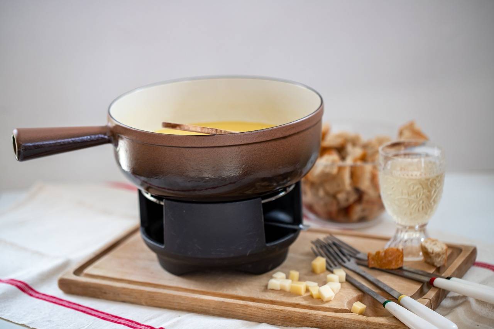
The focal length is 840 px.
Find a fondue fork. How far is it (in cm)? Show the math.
Location: (386, 302)
Edges: (310, 248), (433, 328)
Size in the image = √((433 - 310)² + (328 - 248)²) = 147 px
Real size ≈ 14.5 cm
Depth = focal length · real size / size in the image = 840 · 14.5 / 147 = 82.9 cm
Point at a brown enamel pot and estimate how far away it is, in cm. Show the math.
Location: (200, 152)
Edges: (15, 142), (318, 133)
Size in the image = √((318 - 15)² + (142 - 133)²) = 303 px
Real size ≈ 32.1 cm
Depth = focal length · real size / size in the image = 840 · 32.1 / 303 = 89.0 cm
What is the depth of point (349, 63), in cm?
147.4
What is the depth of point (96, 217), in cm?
121.3
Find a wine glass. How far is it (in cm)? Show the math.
Location: (411, 189)
Edges: (409, 260), (412, 140)
Size in the image = √((412 - 409)² + (260 - 140)²) = 120 px
Real size ≈ 13.9 cm
Depth = focal length · real size / size in the image = 840 · 13.9 / 120 = 97.3 cm
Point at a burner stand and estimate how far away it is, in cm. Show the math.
Location: (222, 231)
Edges: (142, 234), (299, 230)
Size in the image = √((299 - 142)² + (234 - 230)²) = 157 px
Real size ≈ 17.1 cm
Depth = focal length · real size / size in the image = 840 · 17.1 / 157 = 91.5 cm
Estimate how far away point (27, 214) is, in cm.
121.0
